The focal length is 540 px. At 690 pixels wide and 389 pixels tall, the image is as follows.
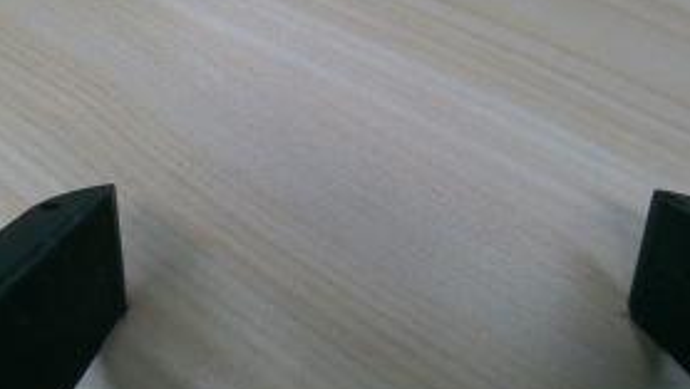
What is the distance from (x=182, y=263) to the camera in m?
0.10

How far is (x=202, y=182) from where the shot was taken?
0.11 m

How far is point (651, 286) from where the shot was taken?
8.5 centimetres

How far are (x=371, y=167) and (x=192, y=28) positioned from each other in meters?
0.06

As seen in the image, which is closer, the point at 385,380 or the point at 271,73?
the point at 385,380

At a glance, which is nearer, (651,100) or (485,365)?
(485,365)

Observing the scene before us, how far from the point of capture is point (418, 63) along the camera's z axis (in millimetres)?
123

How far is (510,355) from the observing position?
3.82 inches

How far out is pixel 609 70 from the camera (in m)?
0.12

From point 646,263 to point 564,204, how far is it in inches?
1.08

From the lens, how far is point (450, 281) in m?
0.10

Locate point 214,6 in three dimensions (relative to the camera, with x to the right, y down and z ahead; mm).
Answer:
(-32, -46, 127)

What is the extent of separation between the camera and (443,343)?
0.319 feet

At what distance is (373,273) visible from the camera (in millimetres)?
102

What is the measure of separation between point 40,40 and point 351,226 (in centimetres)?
8.5

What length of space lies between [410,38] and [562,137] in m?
0.04

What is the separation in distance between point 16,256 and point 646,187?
11.2cm

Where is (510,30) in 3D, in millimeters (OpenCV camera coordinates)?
(39, -39, 128)

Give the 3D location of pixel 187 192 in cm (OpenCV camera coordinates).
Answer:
(-3.2, -0.1, 10.7)

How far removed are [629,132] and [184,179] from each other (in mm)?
94
